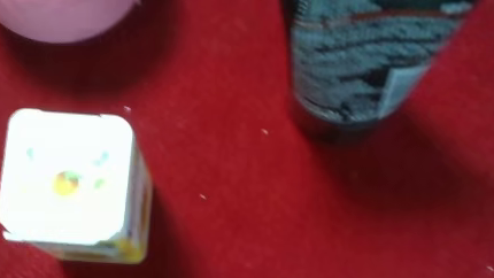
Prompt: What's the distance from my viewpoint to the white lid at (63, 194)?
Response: 22.7 centimetres.

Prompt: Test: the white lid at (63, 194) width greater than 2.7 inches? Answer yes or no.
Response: No.

